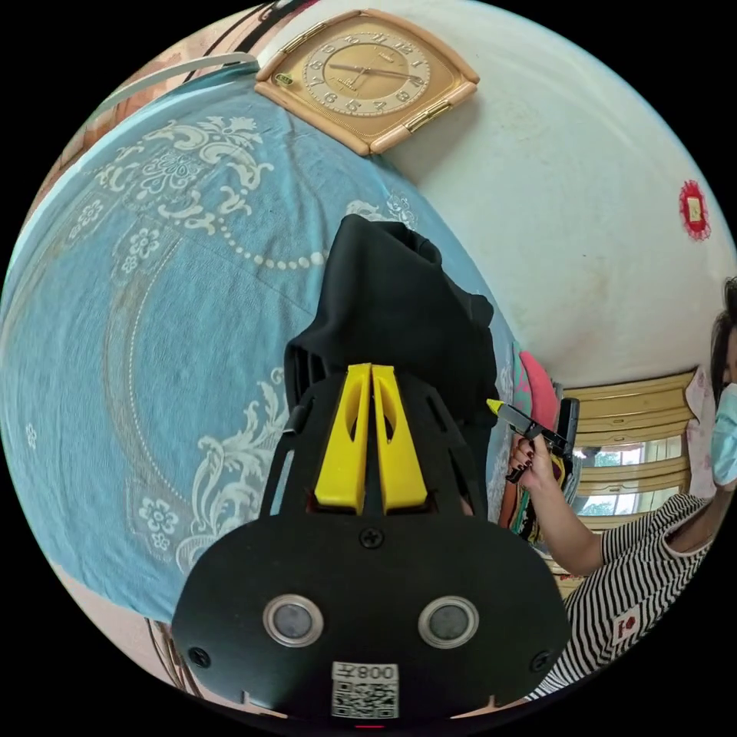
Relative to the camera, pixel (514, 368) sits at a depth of 0.872 m.
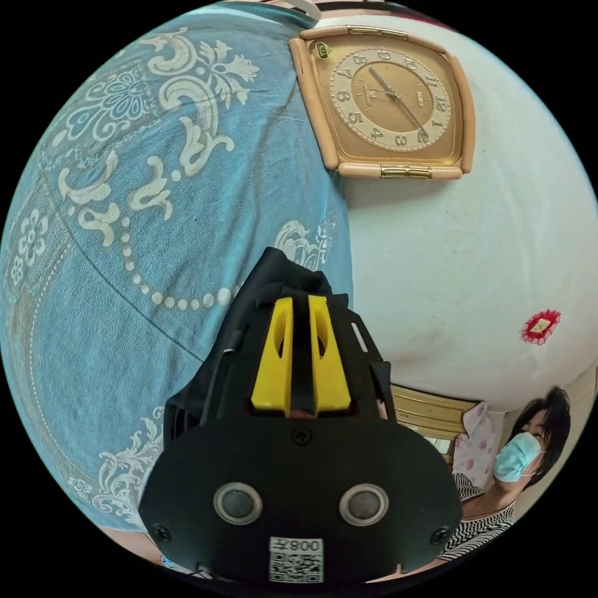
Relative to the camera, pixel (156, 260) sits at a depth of 0.124 m.
